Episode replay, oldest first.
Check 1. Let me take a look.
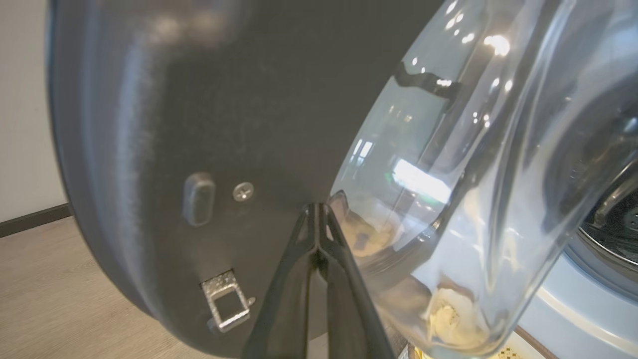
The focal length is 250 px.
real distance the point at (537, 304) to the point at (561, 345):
3.1 in
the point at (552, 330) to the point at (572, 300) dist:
2.9 in
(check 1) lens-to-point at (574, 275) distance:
13.9 in
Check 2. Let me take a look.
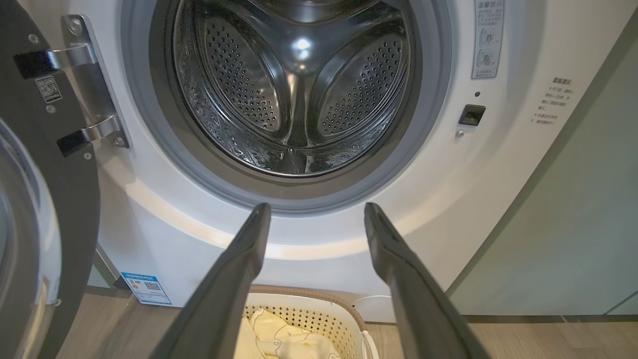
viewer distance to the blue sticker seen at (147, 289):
18.1 in
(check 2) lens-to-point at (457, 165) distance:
11.3 in
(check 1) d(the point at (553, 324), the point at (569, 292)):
2.7 in
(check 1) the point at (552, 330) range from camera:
15.3 in
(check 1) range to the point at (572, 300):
14.2 in
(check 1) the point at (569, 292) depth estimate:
14.3 in
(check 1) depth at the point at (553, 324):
15.2 in
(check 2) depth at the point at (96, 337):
18.6 in
